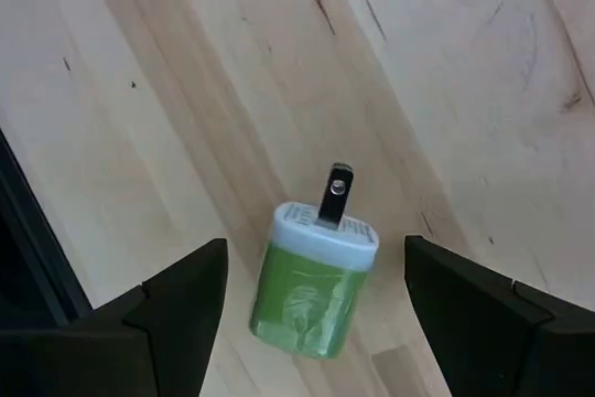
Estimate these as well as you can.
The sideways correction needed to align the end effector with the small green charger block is 0.1 in left.
